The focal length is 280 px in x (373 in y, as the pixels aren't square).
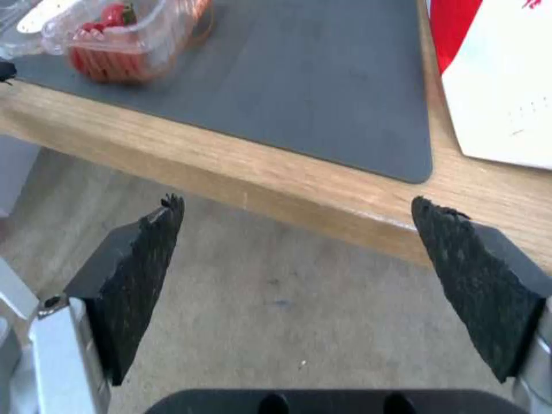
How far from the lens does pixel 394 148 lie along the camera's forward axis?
0.184m

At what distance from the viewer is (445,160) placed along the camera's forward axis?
18.0cm

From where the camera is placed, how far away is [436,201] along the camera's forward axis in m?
0.163

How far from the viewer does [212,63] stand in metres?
0.226

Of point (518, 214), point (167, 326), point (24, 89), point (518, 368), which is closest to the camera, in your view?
point (518, 368)

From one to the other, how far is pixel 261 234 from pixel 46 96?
0.882 meters

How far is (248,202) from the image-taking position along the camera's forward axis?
0.176 m

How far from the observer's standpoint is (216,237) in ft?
3.401

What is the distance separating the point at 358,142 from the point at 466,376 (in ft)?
3.219

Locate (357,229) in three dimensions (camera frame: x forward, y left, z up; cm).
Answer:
(16.3, -4.7, -1.0)

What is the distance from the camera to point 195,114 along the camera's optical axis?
7.63 inches

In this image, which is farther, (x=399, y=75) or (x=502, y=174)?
(x=399, y=75)

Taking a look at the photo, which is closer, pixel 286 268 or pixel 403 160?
pixel 403 160

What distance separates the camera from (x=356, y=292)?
3.221ft

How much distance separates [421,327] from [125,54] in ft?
3.401

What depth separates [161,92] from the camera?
204 millimetres

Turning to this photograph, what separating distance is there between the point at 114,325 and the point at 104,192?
1.219m

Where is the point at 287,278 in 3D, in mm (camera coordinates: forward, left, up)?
(983, -36, -188)

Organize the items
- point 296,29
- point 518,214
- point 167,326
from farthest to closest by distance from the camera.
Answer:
point 167,326 > point 296,29 > point 518,214

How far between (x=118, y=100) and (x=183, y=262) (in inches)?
32.86

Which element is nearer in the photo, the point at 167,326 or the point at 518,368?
the point at 518,368

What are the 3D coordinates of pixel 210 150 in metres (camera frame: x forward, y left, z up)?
(0.178, 0.043, 0.027)
